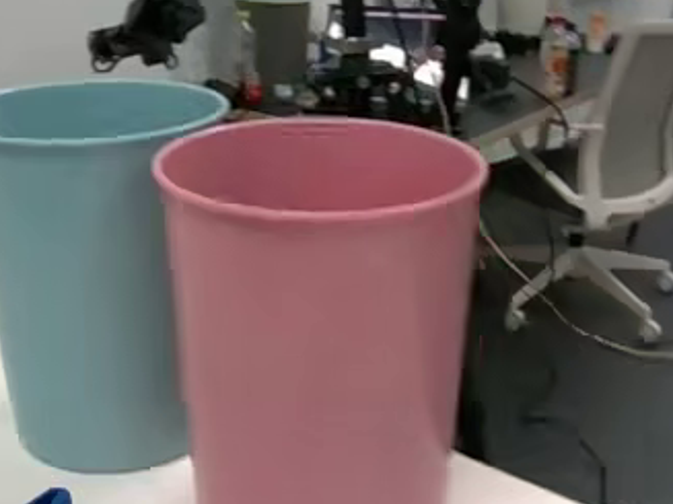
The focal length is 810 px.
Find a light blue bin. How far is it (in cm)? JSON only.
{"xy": [71, 225], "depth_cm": 44.0}
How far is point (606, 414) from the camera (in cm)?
208.6
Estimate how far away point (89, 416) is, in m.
0.50
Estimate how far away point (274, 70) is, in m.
2.06
